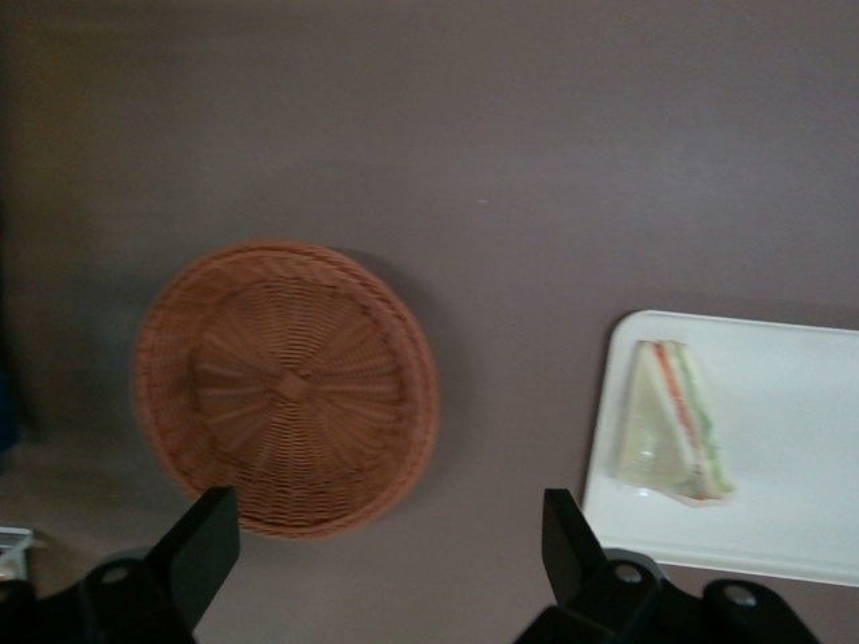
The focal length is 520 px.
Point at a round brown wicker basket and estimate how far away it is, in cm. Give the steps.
Location: (287, 385)
Edge pixels: (134, 389), (436, 389)
Span in pixels = 436 − 134 = 302 px
Real span ≈ 29.4 cm
Depth = focal length × real span / span in pixels = 520 × 29.4 / 302 = 50.6 cm
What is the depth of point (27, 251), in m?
0.529
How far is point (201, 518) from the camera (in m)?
0.127
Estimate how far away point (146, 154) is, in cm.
50.1
